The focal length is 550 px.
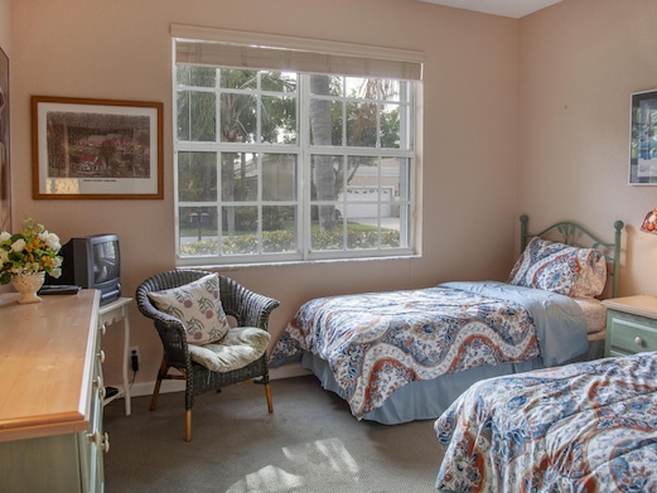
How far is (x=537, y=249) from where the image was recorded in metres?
4.30

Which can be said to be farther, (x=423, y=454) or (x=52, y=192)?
(x=52, y=192)

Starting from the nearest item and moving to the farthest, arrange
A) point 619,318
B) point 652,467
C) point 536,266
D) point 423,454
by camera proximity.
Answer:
point 652,467 → point 423,454 → point 619,318 → point 536,266

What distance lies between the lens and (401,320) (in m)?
3.26

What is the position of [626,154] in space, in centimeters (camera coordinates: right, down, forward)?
(207, -64, 379)

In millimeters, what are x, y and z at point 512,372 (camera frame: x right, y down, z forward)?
(1188, 813, 3557)

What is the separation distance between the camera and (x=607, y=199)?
395 cm

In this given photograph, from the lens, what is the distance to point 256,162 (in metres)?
4.01

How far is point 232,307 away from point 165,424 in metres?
0.82

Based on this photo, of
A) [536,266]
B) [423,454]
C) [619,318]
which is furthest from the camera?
[536,266]

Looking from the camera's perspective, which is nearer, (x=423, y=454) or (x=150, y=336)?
(x=423, y=454)

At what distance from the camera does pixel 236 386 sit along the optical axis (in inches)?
150

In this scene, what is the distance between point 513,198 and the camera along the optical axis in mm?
4813

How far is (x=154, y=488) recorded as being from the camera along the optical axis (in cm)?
253

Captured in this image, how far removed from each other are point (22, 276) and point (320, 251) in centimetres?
221

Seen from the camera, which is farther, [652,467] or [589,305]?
[589,305]

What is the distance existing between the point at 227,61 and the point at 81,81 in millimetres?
923

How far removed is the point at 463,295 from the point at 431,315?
2.11 feet

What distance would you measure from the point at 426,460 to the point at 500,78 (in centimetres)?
328

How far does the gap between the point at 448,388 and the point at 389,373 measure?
1.49ft

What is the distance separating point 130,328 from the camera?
12.0ft

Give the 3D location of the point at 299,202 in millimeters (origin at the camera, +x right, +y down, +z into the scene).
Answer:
(-214, -329, 4125)

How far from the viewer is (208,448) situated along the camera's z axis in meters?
2.92
